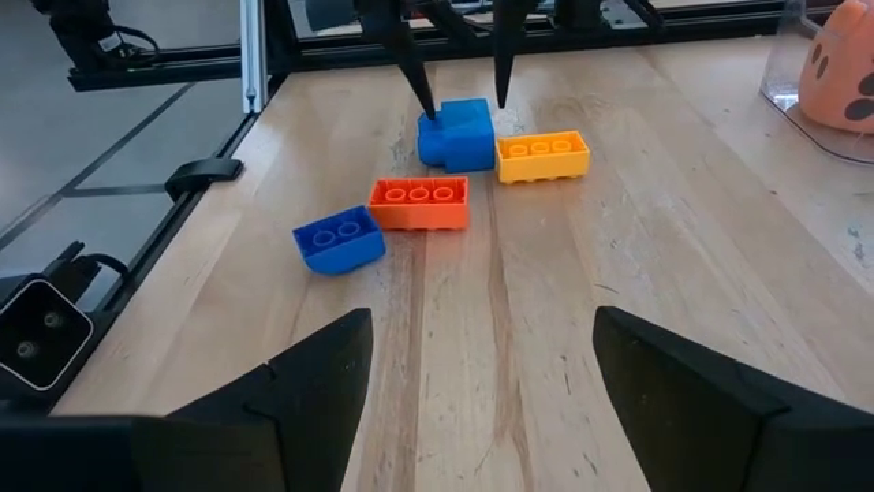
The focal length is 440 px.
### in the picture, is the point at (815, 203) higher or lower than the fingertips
higher

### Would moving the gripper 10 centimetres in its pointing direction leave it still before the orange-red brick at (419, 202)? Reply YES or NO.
YES

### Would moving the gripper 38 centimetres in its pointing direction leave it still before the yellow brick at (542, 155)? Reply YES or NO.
NO

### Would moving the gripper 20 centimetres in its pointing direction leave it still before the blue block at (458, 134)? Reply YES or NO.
YES

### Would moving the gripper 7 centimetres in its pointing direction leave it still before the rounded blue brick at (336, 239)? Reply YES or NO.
YES

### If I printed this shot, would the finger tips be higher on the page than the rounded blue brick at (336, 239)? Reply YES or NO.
NO

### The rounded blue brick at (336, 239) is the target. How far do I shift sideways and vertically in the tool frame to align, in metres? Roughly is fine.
left 0.07 and down 0.03

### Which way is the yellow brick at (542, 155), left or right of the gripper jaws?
right

